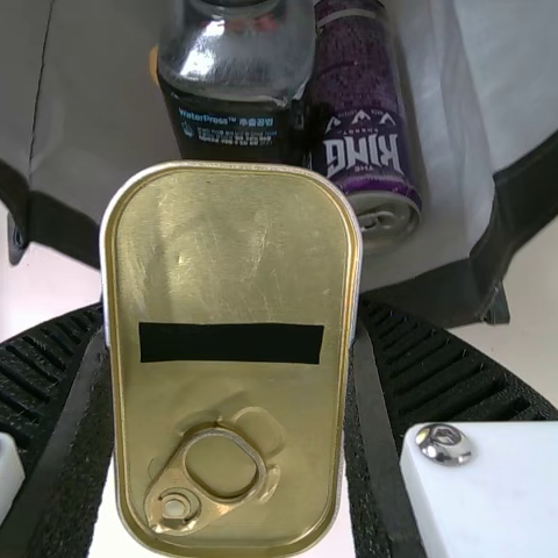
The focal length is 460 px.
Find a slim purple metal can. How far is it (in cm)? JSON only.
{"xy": [360, 133], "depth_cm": 22.9}
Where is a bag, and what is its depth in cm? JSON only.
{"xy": [530, 72], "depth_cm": 14.2}
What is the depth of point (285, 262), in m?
0.099
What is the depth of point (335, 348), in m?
0.102
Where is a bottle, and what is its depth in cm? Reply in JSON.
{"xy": [234, 57], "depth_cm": 18.7}
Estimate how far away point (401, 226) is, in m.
0.234
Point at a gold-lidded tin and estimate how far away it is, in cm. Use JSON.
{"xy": [231, 262], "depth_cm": 9.8}
